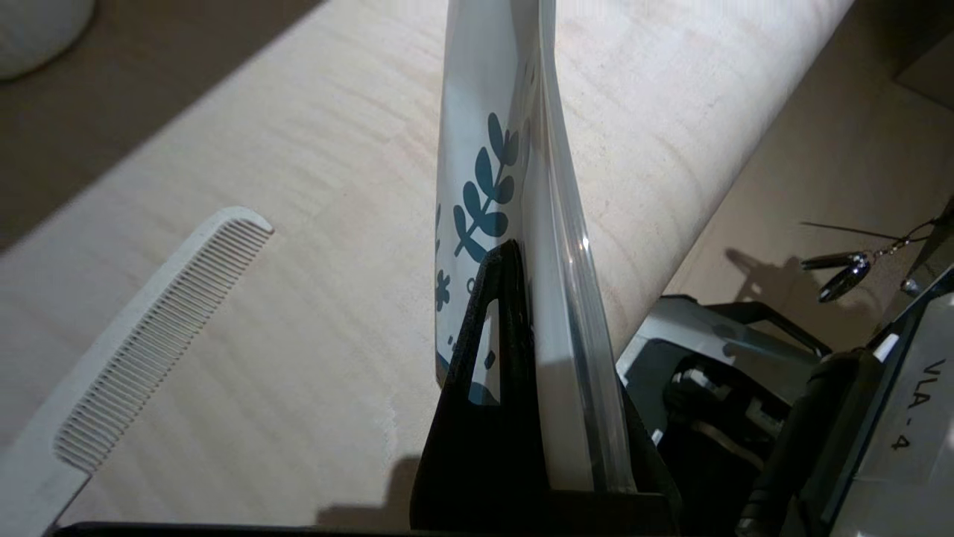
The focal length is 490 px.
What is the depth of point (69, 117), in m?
0.200
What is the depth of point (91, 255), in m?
0.181
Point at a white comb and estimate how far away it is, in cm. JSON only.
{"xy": [150, 343], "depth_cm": 17.0}
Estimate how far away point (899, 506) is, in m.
0.239
